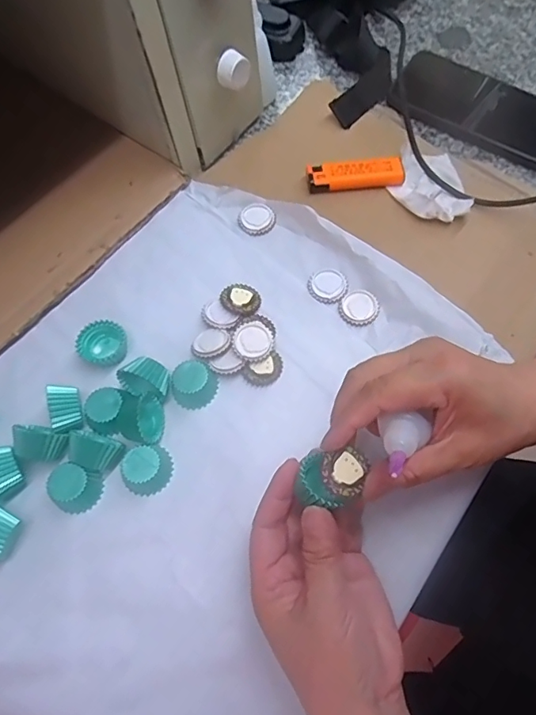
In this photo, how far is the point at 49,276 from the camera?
15.38 inches

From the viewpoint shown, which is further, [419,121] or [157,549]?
[419,121]

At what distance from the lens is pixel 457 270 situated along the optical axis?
384 millimetres

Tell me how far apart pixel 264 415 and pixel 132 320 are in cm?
12.4

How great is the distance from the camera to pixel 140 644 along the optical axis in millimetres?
287

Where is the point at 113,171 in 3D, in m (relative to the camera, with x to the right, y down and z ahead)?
(-0.124, -0.152, 0.425)

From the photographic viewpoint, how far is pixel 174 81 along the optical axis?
0.37m

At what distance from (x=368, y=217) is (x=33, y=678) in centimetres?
38.6

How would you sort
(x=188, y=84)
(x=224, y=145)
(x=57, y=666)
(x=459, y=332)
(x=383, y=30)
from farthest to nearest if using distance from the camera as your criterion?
1. (x=383, y=30)
2. (x=224, y=145)
3. (x=188, y=84)
4. (x=459, y=332)
5. (x=57, y=666)

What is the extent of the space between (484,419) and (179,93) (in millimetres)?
313

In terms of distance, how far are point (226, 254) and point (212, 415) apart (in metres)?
0.13

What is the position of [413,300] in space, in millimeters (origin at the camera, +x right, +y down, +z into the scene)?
(106, -41, 351)

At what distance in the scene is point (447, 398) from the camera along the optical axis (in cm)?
23.1

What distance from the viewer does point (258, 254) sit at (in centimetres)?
39.0

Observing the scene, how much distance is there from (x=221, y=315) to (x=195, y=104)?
6.68 inches

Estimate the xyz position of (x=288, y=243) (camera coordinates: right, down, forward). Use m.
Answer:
(0.017, -0.089, 0.392)

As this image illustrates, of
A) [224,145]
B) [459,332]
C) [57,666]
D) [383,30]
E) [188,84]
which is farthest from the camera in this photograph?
[383,30]

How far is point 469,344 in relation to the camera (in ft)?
1.11

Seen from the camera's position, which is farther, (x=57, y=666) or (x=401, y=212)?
(x=401, y=212)

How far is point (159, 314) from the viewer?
14.96 inches

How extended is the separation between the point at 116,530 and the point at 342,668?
15.8 centimetres

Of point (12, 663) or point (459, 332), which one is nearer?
point (12, 663)

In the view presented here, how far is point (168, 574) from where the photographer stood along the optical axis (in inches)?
11.91
